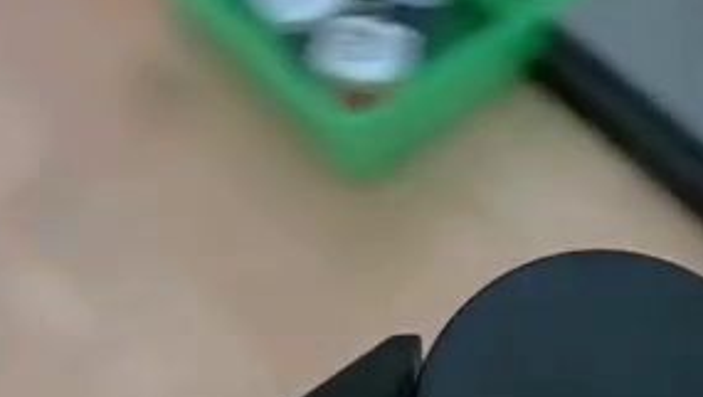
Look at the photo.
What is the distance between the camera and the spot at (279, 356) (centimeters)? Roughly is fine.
around 28cm
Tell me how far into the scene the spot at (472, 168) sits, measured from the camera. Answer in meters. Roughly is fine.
around 0.32m
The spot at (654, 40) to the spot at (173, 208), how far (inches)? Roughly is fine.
around 48in
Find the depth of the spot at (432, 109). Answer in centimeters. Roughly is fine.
around 29cm
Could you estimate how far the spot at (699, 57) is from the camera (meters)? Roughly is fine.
around 1.31m
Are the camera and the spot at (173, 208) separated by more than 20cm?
yes
